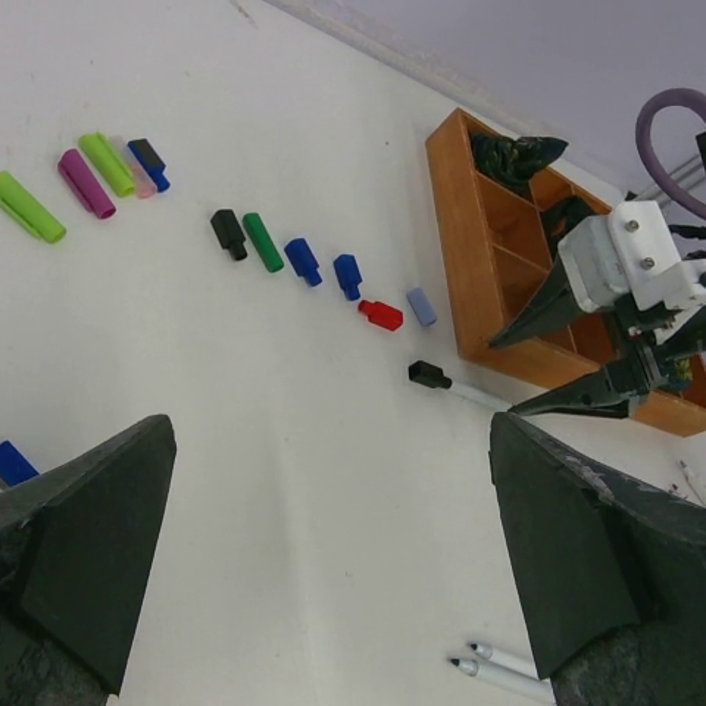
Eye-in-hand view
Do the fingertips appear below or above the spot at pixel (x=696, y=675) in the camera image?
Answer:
above
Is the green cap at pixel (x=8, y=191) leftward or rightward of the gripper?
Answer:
left
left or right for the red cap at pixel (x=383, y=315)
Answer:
right
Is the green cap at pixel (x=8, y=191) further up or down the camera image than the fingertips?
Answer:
up
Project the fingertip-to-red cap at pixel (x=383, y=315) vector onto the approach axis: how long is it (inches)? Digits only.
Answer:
8.0
